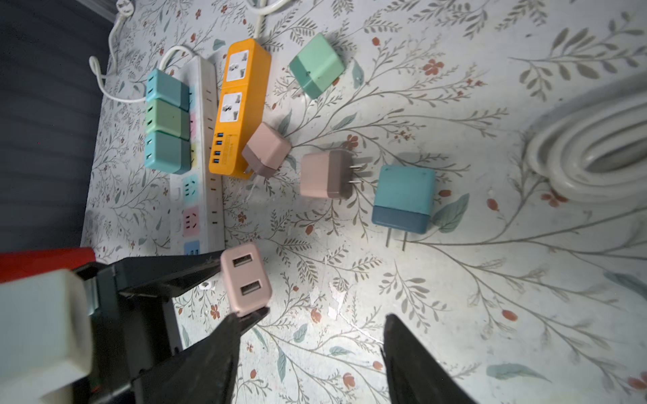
### For an observer way out past the white power strip and the pink plug, facing the camera, which would be the foreground object, the white power strip or the pink plug?
the white power strip

### If you ran a tape measure from the lens to each object, which of the pink plug or the white power strip would give the smaller reading?
the pink plug

### Which sideways error, right or left from the camera's view, does the gripper have when the white power strip is the reference?
right

